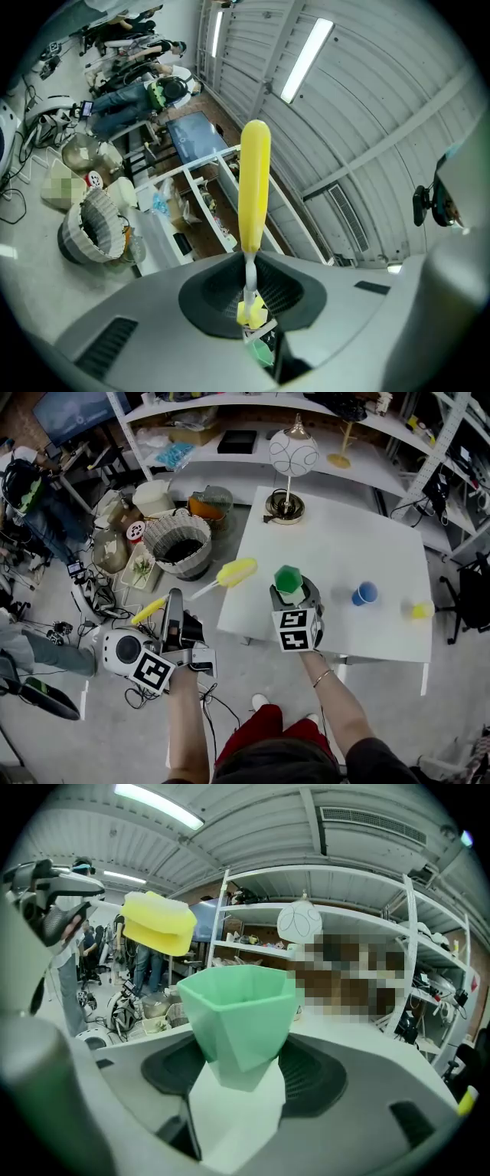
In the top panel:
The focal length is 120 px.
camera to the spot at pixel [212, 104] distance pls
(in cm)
273.6 centimeters
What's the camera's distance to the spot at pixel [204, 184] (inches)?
57.8 inches
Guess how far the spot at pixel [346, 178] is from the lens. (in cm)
147.3 centimeters
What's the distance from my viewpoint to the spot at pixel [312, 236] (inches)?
79.9 inches
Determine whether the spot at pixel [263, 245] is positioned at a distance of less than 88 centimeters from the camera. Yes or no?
No
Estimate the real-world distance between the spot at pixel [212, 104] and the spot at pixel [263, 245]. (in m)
3.695 meters
